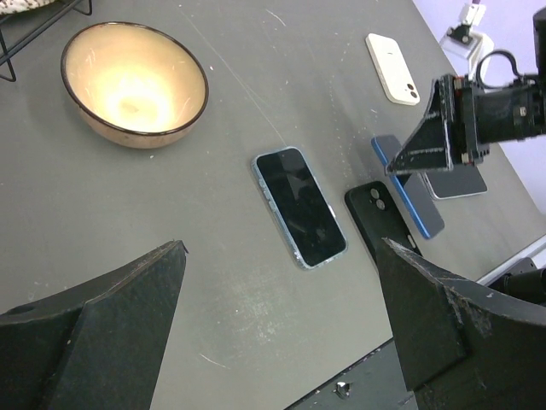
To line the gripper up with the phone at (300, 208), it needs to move 1.0 in to the right.
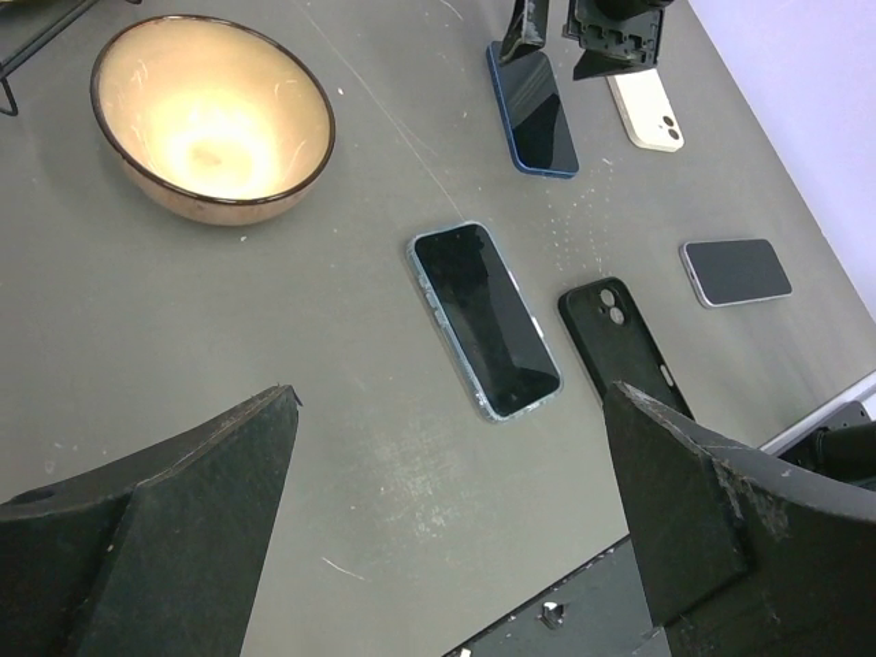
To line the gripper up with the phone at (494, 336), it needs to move 1.3 in to the right.
